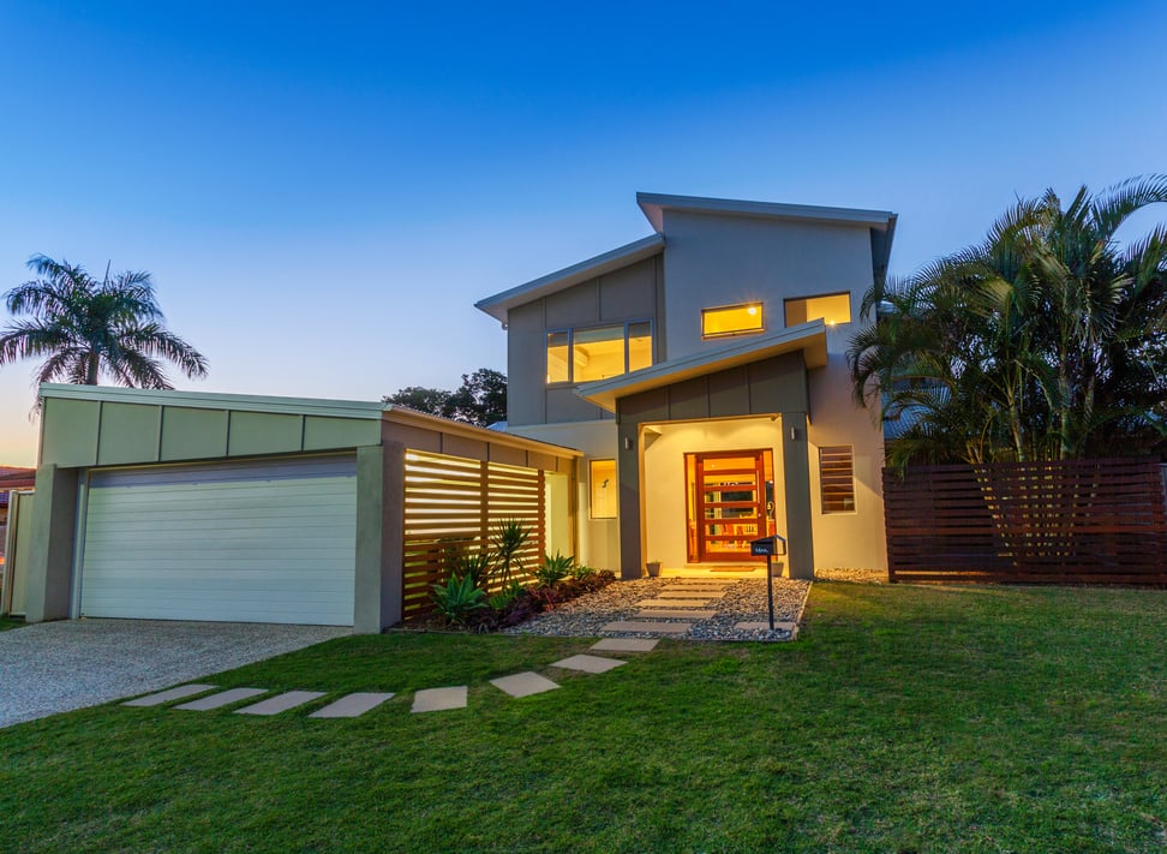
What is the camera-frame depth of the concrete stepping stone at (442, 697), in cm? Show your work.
Opposite edges: (412, 701), (467, 697)
True size across the line of sight ≈ 37.9 cm
Apparent size = sqrt((467 - 412)^2 + (701 - 697)^2) = 55 px
Focal length ≈ 650 px
Depth = focal length * true size / apparent size = 650 * 37.9 / 55 = 447.9 cm
